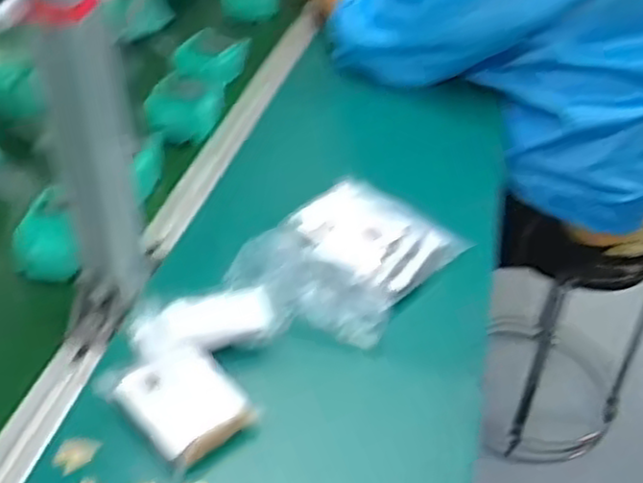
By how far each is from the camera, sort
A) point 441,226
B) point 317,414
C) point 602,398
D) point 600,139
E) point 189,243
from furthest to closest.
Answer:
point 602,398 > point 441,226 > point 600,139 > point 189,243 > point 317,414

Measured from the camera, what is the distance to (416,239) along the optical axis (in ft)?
2.24

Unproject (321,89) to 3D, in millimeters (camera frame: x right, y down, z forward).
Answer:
(0, -214, 1054)

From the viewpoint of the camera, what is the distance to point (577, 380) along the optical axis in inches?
57.88

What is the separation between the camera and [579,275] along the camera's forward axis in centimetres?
115.9

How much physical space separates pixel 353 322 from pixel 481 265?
147 mm

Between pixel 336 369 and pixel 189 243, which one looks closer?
pixel 336 369

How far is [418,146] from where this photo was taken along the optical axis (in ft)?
3.54

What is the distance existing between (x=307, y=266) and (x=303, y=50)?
0.47m

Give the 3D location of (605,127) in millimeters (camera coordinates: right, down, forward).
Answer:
(373, -150, 965)

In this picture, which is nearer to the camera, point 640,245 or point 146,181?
point 146,181

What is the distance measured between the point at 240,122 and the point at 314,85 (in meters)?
0.19

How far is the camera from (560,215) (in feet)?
3.47

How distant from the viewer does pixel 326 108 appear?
106.4cm

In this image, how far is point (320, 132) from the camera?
107.7 centimetres

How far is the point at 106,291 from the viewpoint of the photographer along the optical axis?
61.2 centimetres

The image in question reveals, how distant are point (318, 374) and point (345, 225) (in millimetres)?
150

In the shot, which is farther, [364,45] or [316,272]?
[364,45]

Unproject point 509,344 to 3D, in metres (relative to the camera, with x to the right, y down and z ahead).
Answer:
(0.399, 0.218, 1.551)

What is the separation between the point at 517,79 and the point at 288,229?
0.45 m

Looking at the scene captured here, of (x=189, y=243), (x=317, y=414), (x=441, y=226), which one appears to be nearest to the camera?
(x=317, y=414)

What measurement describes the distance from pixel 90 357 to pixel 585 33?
71.6cm

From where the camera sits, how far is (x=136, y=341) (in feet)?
1.93
